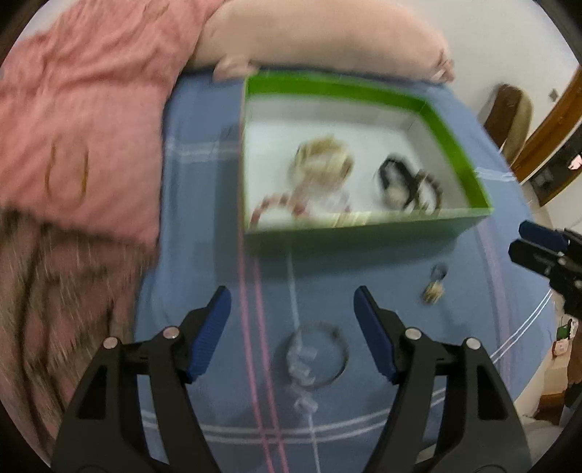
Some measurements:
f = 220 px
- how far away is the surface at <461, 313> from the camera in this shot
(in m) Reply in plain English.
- The scene depth at the surface at <461, 313> is 0.204 meters.
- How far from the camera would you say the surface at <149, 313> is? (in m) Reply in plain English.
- From the viewpoint of this photo, the surface at <149, 313> is 0.173 meters away.
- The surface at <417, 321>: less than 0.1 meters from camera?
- no
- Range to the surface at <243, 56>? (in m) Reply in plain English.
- The surface at <243, 56> lies at roughly 0.309 meters from the camera.
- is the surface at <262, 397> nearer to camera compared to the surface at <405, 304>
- yes
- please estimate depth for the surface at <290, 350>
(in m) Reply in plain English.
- Measured from the camera, the surface at <290, 350> is 0.178 meters away.
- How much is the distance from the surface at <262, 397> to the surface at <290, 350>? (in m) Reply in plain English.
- The segment joining the surface at <262, 397> and the surface at <290, 350> has a length of 0.053 meters.
